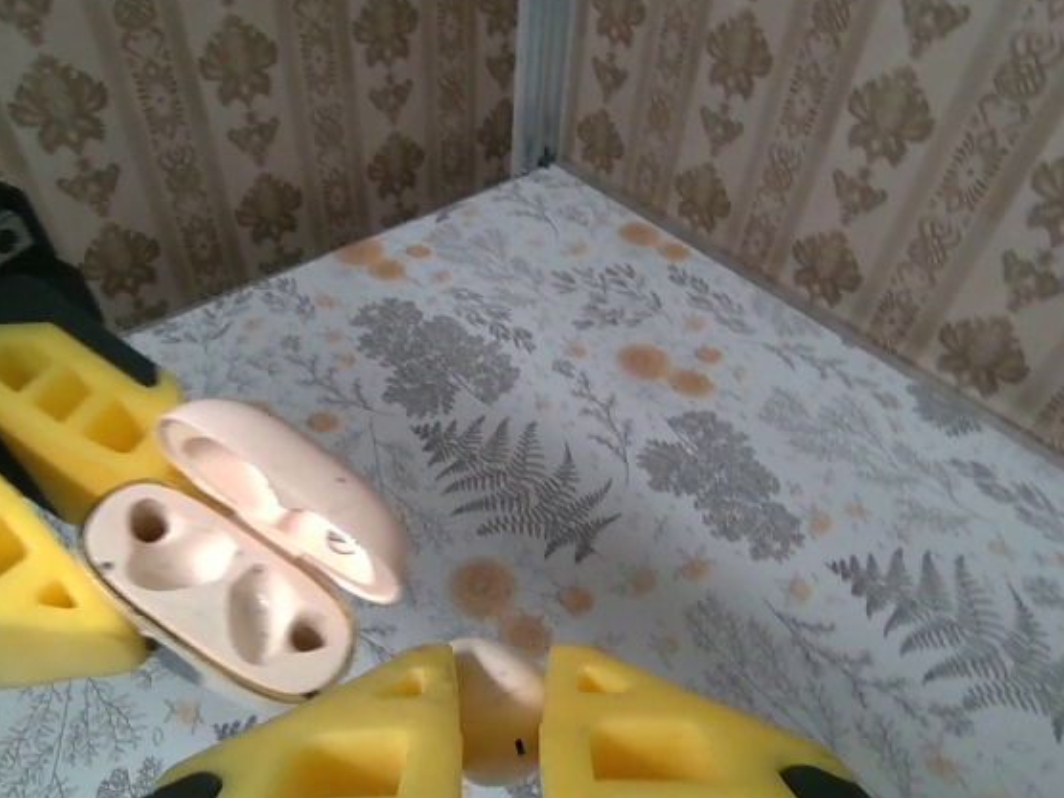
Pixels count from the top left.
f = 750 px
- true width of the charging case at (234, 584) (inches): 1.8
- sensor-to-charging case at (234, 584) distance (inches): 5.1
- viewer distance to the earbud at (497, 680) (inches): 3.4
